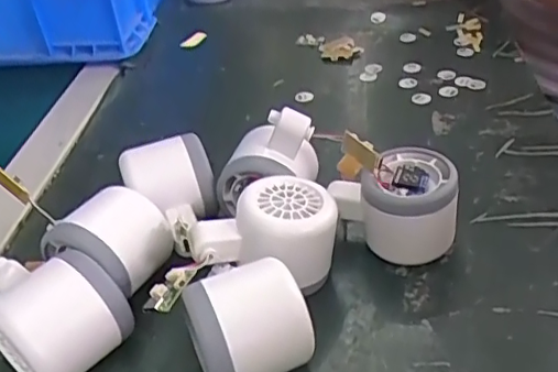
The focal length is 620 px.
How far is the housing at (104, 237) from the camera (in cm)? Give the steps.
Endpoints: (60, 219), (159, 267)
Physical size ≈ 6.7 cm
Apparent size = √((159 - 60)² + (267 - 219)²) = 110 px
Depth = focal length · physical size / apparent size = 620 · 6.7 / 110 = 37.8 cm
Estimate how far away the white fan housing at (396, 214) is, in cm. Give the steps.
Endpoints: (326, 188), (458, 188)
Physical size ≈ 8.4 cm
Apparent size = 458 - 326 = 132 px
Depth = focal length · physical size / apparent size = 620 · 8.4 / 132 = 39.5 cm
